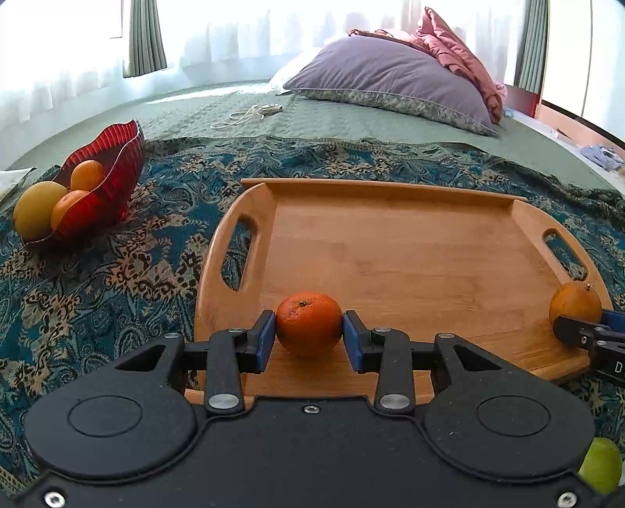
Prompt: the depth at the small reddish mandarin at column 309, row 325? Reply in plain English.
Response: It's 14.4 cm away.

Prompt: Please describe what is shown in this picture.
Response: A black gripper holds an orange citrus fruit over a wooden tray on a patterned cloth, with a red bowl of fruit to the left and a pillow in the background.

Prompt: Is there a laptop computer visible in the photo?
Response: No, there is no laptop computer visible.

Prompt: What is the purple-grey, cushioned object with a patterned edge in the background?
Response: A pillow.

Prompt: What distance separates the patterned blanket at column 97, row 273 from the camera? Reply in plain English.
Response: About 22.9 cm.

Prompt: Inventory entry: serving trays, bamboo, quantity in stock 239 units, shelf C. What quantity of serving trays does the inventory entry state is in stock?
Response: The entry states that 239 units are in stock.

